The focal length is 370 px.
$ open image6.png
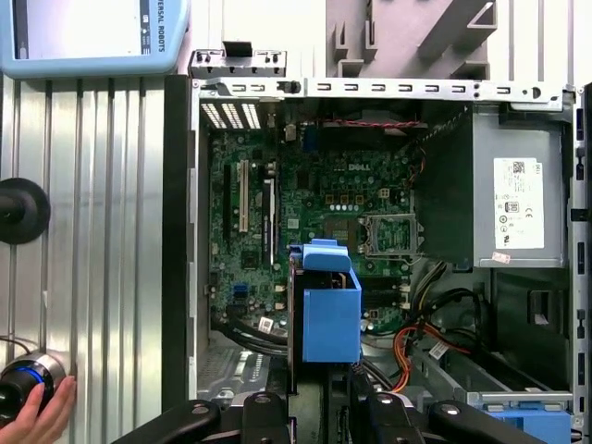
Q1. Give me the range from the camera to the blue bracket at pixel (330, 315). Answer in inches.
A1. 4.9

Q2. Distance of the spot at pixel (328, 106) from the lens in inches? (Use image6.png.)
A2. 12.2

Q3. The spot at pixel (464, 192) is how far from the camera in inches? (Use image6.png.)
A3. 12.8

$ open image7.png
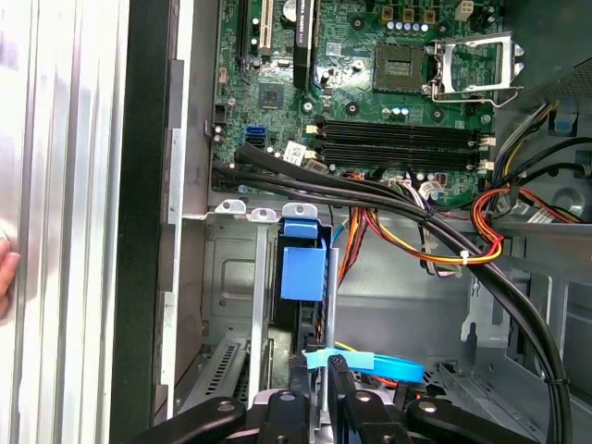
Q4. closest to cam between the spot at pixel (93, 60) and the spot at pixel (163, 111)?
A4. spot at pixel (163, 111)

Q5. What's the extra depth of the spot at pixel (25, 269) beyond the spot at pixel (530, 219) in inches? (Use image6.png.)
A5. 5.8

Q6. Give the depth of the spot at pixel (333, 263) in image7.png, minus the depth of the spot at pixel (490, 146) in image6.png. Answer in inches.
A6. -4.7

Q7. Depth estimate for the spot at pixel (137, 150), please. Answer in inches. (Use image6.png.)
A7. 18.2

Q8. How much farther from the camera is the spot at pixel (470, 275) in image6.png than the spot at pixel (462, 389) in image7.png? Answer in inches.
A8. 6.6

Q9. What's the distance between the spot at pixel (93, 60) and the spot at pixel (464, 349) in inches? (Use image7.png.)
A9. 17.2

